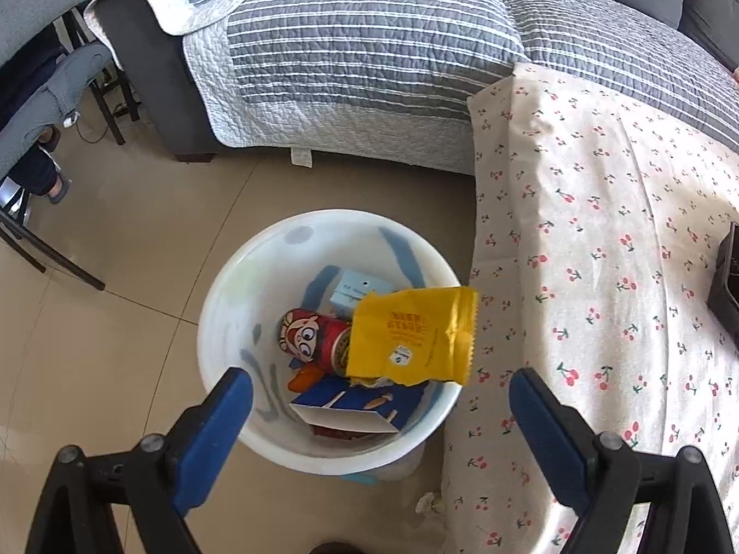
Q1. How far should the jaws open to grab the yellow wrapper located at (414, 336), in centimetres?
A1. 6.2 centimetres

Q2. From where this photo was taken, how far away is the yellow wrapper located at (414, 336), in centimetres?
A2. 21.6 centimetres

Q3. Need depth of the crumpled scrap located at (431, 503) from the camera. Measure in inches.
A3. 15.1 inches

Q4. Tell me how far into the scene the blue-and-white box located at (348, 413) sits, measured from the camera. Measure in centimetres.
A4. 24.1 centimetres

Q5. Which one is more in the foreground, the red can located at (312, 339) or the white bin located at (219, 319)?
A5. the white bin

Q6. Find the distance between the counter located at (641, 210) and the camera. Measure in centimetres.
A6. 23.3 centimetres

